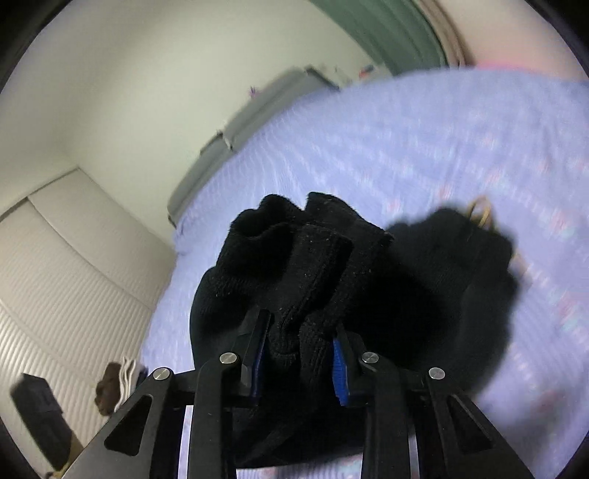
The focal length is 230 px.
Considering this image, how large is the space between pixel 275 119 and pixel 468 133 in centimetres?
159.3

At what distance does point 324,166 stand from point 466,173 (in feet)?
1.072

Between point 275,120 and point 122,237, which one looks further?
point 122,237

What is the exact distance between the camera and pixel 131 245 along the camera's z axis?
1.933 meters

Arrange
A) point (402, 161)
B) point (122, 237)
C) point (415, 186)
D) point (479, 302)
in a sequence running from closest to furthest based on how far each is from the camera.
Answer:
1. point (479, 302)
2. point (415, 186)
3. point (402, 161)
4. point (122, 237)

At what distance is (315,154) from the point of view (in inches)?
22.87

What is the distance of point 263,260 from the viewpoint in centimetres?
11.7

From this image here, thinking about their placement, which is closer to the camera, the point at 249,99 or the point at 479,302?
the point at 479,302

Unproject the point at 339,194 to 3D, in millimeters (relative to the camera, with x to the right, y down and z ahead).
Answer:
(66, -94, 348)

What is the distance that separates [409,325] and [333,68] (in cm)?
234.8

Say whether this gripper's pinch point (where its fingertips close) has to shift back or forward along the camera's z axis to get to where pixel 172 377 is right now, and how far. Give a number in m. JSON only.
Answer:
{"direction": "back", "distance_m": 0.069}

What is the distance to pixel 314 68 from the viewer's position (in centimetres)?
150.8

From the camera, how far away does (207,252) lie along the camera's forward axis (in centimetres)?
77.3

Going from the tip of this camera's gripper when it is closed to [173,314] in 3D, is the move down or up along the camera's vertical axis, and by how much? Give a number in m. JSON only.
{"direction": "down", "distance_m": 0.176}

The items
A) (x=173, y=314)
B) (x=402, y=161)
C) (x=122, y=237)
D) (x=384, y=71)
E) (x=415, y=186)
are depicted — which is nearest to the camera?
(x=415, y=186)

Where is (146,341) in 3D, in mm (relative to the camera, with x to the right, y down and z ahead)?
(-725, 420, 855)

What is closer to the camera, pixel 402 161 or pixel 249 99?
pixel 402 161

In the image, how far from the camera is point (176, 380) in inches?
2.39

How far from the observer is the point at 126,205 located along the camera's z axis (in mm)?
2077

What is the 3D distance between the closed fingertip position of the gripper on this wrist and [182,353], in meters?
0.448

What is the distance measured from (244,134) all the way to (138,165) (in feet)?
4.245

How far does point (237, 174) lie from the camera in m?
1.455

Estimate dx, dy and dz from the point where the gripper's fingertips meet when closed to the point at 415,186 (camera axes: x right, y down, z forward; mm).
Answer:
(136, -115, 102)

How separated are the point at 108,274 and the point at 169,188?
3.613 ft

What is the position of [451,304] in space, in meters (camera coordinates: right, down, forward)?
(0.102, 0.033, 0.123)

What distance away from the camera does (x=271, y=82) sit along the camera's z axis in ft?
5.075

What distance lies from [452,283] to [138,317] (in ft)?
6.945
